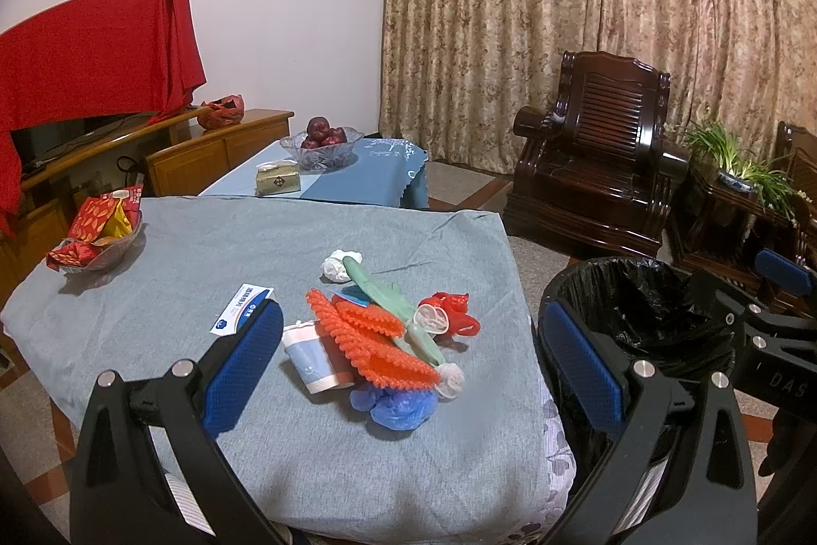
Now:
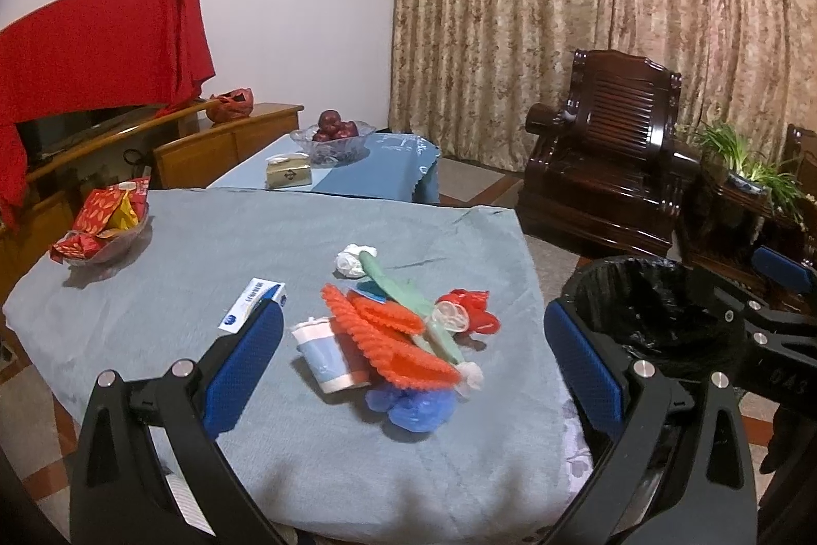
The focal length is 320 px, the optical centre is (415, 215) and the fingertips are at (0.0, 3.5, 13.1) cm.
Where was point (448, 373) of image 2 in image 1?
[427, 374]
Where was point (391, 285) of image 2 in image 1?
[374, 289]
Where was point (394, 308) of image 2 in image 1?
[375, 311]
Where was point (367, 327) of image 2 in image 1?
[347, 329]
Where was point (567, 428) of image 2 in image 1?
[547, 428]
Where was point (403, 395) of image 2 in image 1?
[384, 394]
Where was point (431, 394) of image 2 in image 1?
[410, 394]
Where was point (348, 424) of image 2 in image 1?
[335, 423]
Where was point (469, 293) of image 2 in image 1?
[450, 296]
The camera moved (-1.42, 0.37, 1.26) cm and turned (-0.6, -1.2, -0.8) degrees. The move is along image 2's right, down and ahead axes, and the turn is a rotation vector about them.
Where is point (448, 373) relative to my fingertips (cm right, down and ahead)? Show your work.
In image 1: (427, 374)
Lens distortion: too large to triangulate
Depth ≈ 25.7 cm
Right of the camera ≈ 2.9 cm
Down from the camera ≈ 13.9 cm
From the fingertips = (right, down, depth) − fingertips = (2.9, 13.9, 25.7) − (0.0, 3.5, 13.1) = (2.9, 10.4, 12.6) cm
If I closed now, would that point be between the fingertips? no
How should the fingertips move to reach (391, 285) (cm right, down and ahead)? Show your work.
In image 1: (374, 289)
Lens distortion: too large to triangulate
Depth ≈ 36.5 cm
Right of the camera = (x − centre x) × depth ÷ focal length = (391 − 415) × 36.5 ÷ 320 = -2.7 cm
Down from the camera = (y − centre y) × depth ÷ focal length = (285 − 215) × 36.5 ÷ 320 = 8.0 cm
From the fingertips = (right, down, depth) − fingertips = (-2.7, 8.0, 36.5) − (0.0, 3.5, 13.1) = (-2.7, 4.5, 23.4) cm
If I closed now, would that point be between the fingertips? no
